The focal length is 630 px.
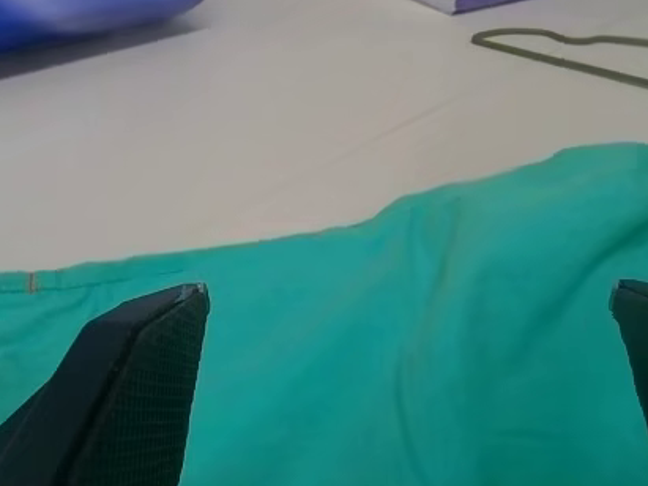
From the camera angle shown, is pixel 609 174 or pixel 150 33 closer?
pixel 609 174

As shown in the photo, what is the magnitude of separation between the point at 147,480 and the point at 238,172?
23.9 cm

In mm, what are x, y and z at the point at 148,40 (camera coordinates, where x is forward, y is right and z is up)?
(458, -127, 148)

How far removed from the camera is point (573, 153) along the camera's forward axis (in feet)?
0.775

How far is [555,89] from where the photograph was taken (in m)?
0.372

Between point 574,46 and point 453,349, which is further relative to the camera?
point 574,46

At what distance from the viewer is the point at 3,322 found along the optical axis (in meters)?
0.220

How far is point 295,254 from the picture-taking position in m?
0.239

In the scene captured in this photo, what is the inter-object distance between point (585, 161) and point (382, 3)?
1.103ft

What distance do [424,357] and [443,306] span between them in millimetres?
19

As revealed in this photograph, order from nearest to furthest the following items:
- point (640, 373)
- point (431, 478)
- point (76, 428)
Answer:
point (76, 428) → point (640, 373) → point (431, 478)

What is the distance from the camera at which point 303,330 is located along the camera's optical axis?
0.205 meters

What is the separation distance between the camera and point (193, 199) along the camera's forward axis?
0.287m

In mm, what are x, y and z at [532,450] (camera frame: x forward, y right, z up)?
(159, 55, -55)

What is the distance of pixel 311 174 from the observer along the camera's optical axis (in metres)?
0.303

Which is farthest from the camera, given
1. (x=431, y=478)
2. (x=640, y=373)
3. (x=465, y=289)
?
(x=465, y=289)

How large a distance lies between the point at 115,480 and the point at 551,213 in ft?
0.597

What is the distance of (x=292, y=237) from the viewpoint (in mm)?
248

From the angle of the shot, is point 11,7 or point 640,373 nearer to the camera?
point 640,373

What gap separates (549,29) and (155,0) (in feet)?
0.940

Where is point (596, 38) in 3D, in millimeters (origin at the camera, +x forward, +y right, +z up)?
(434, 197, 148)

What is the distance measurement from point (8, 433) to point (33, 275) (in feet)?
0.616

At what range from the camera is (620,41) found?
431mm
